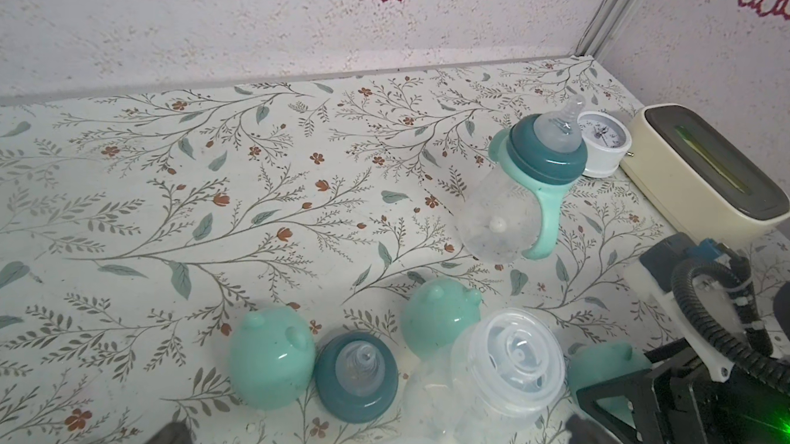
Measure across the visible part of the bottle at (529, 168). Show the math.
Physical size: about 14.9 cm
Endpoints: (493, 262), (552, 112)
Size in pixels = sqrt((552 - 493)^2 + (262 - 112)^2) = 161 px
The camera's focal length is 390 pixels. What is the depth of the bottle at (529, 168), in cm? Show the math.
Depth = focal length * physical size / size in pixels = 390 * 14.9 / 161 = 36.1 cm
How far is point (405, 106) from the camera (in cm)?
54.1
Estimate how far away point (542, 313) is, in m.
0.396
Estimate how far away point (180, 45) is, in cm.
47.6
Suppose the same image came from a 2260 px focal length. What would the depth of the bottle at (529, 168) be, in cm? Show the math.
Depth = focal length * physical size / size in pixels = 2260 * 14.9 / 161 = 209.2 cm
